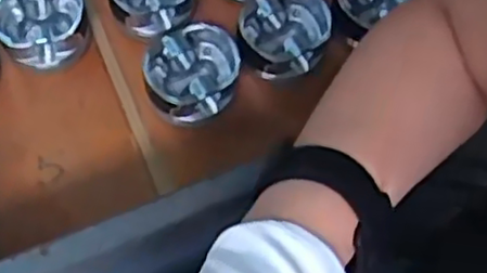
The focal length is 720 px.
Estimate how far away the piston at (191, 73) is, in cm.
65.0
